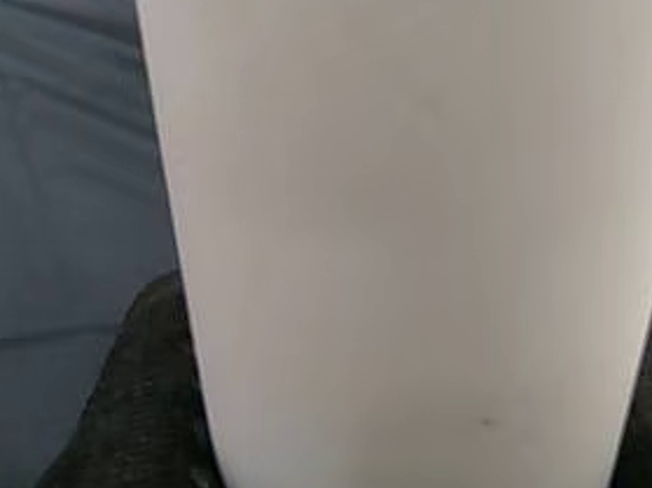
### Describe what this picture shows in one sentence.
A large, smooth, pale surface with a small dark mark fills most of the view, with bluish-grey fabric-like material at the left and dark textured areas at the lower edges.

### Work out how far the point at <431, 173> is from the camera's viewpoint. [metres] Just the number.
0.052

### does the camera sit more than 0.041 meters from the spot at pixel <190, 279>
Return a boolean.
True

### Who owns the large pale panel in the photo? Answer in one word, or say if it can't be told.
Unknown

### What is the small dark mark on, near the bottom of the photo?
The large pale surface

